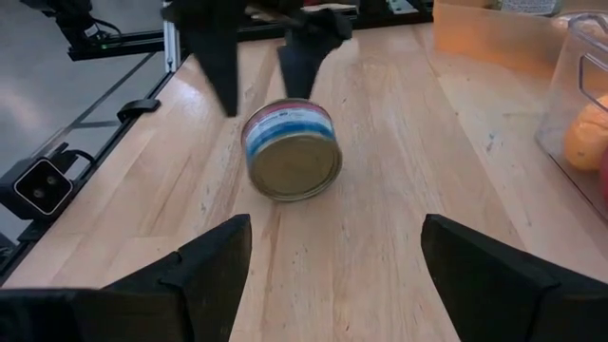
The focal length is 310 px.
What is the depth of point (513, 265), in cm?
6.6
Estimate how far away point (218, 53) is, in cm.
21.2
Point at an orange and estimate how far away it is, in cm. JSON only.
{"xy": [585, 139], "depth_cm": 24.1}
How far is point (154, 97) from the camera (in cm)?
47.0
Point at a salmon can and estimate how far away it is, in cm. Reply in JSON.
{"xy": [288, 136], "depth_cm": 23.6}
